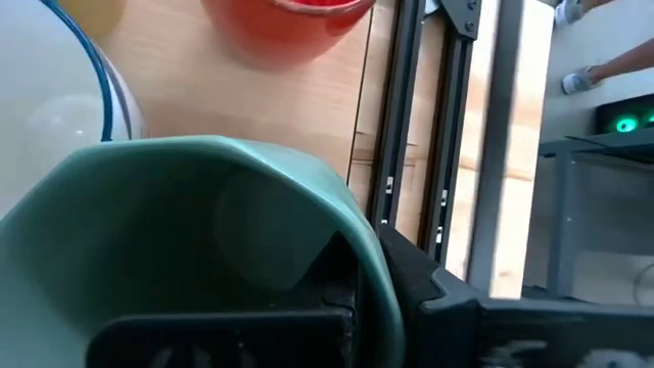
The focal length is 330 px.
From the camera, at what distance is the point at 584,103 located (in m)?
1.560

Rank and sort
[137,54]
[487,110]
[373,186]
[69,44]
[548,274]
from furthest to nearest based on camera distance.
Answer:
[548,274] → [487,110] → [373,186] → [137,54] → [69,44]

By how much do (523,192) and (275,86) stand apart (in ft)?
0.913

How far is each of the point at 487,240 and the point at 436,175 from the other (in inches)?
3.67

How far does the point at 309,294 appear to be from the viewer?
63mm

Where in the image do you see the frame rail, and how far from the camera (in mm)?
[393, 144], 279 mm

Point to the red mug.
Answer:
(291,26)

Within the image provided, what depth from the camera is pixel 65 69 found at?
0.103 meters

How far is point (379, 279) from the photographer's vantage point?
2.69 inches

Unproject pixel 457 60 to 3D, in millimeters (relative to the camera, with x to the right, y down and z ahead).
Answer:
(113, -112, 298)

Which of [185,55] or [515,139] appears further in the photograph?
[515,139]

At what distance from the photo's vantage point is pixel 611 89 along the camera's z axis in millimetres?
1611

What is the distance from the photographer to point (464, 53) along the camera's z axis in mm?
303

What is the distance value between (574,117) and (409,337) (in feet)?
6.197

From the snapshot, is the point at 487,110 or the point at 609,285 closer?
the point at 487,110

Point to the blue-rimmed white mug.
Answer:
(51,93)

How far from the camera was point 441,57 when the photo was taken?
0.309m

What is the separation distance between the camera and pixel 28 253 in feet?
0.263

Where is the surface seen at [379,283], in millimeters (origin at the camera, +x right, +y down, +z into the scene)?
(10, 20, 68)

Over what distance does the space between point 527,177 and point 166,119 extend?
34.1cm
